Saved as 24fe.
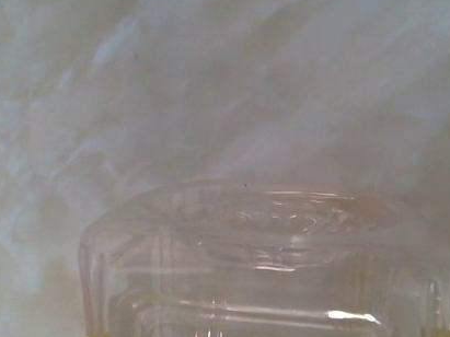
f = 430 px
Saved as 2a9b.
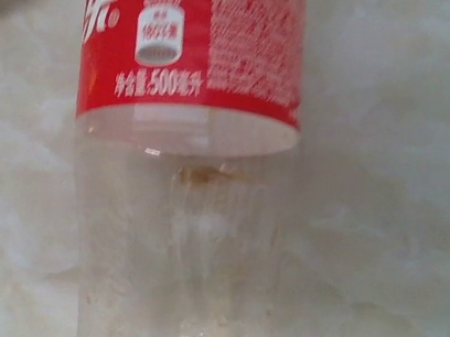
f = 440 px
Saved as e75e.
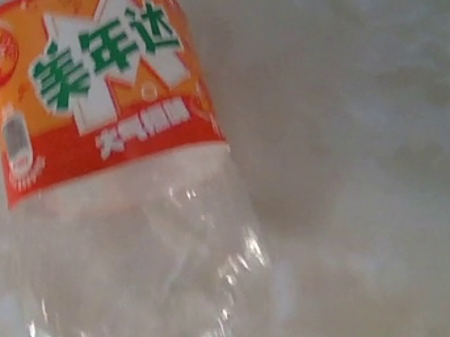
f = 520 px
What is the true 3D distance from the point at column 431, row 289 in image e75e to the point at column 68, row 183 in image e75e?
Roughly 0.10 m.

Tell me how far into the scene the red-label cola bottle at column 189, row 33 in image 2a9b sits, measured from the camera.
That's 0.10 m.

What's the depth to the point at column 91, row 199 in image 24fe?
Approximately 0.14 m.

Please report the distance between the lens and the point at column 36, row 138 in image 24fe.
Its depth is about 0.14 m.

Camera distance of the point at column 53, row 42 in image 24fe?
0.14 m, roughly.

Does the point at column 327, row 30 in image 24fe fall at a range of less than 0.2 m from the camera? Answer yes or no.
yes

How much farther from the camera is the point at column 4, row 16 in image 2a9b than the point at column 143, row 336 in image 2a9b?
That's about 0.03 m.

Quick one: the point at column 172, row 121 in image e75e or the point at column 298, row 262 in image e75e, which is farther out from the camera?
The point at column 298, row 262 in image e75e is more distant.

